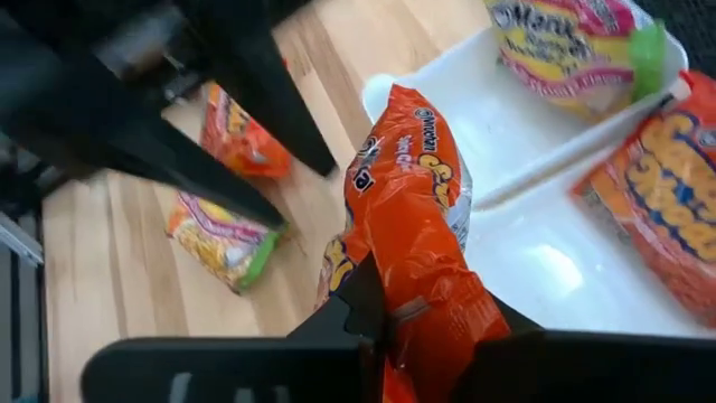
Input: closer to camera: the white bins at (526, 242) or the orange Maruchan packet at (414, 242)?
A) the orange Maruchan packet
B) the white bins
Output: A
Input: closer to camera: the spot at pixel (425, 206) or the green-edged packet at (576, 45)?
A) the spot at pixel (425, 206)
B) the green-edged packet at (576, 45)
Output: A
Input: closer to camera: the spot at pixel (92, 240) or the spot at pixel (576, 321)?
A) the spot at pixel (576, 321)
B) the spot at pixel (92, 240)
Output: A
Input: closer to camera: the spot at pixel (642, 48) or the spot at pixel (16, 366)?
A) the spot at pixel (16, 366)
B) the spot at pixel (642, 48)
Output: B
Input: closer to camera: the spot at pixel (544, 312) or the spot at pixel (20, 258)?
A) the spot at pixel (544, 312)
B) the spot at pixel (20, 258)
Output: A
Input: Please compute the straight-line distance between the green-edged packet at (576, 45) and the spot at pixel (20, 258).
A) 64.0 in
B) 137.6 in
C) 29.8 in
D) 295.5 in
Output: C
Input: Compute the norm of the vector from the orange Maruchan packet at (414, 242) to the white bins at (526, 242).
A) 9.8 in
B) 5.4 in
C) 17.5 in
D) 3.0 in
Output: A
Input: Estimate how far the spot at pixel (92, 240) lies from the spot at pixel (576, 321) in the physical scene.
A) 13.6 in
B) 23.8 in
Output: B
